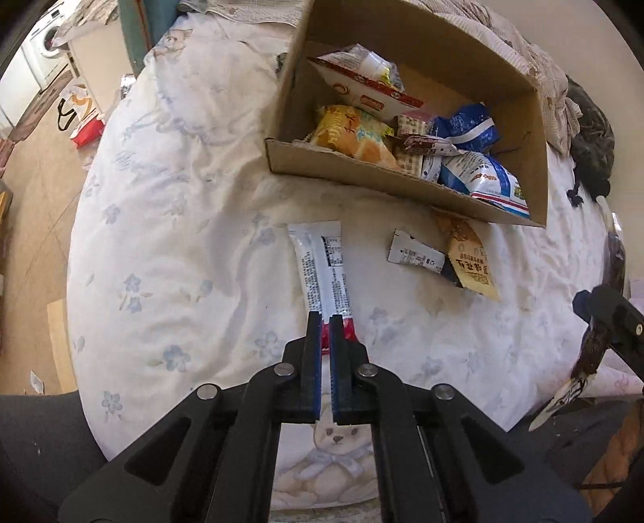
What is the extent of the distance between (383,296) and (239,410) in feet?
0.540

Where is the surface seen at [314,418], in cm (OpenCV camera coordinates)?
(-0.3, 4.8, 6.3)

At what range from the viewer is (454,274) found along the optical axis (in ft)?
0.695

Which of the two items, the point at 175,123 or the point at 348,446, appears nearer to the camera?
the point at 348,446

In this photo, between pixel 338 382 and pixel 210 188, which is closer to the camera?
pixel 338 382

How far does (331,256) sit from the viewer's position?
0.202m

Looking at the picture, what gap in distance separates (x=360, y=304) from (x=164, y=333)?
15.7cm

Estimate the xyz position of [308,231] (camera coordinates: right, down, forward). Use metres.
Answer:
(-0.012, -0.022, 0.205)

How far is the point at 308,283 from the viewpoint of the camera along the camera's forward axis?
0.192 metres

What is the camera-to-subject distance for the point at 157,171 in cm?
18.7

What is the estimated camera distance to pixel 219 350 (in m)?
0.160

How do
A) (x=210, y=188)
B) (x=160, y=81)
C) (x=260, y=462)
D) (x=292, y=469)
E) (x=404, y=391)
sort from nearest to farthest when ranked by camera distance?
(x=260, y=462) → (x=404, y=391) → (x=292, y=469) → (x=210, y=188) → (x=160, y=81)

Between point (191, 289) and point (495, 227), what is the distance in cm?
34.0

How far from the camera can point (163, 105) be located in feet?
0.677

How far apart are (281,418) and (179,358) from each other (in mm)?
131

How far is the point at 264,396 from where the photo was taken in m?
0.064

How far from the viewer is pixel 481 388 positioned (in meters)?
0.193
